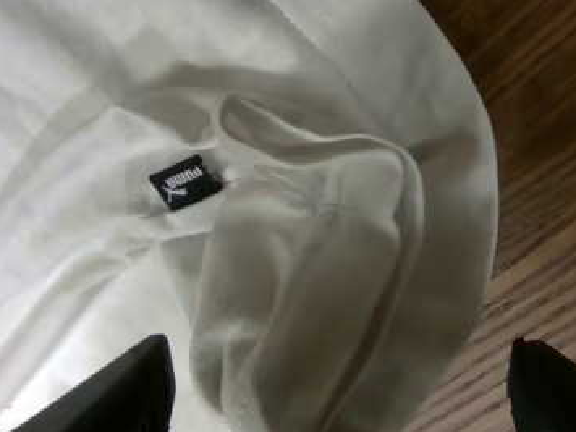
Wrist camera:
### What is the white garment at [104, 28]'s position relative to the fingertips, in the tool frame?
left: 7.3 centimeters; up: 4.5 centimeters; forward: 8.3 centimeters

